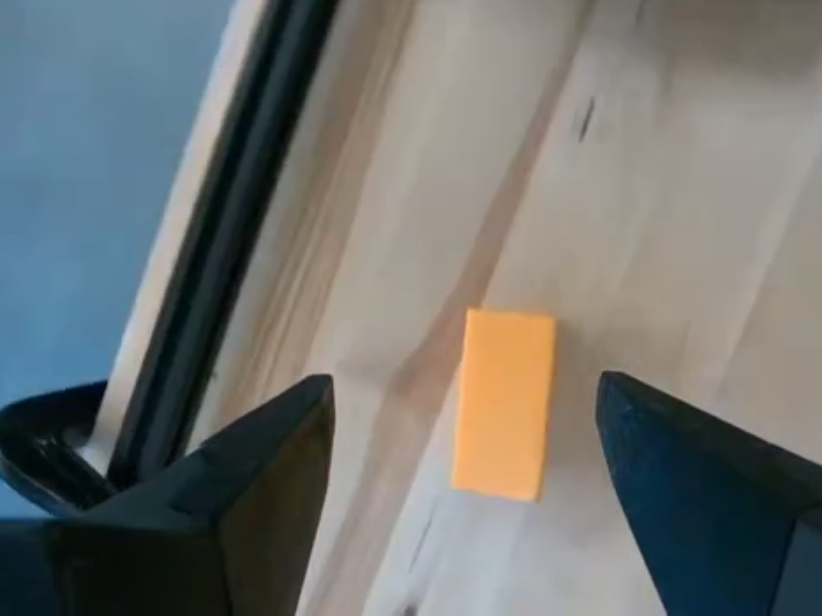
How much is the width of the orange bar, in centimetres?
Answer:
roughly 3.0 cm
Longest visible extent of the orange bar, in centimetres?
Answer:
6.0 cm.
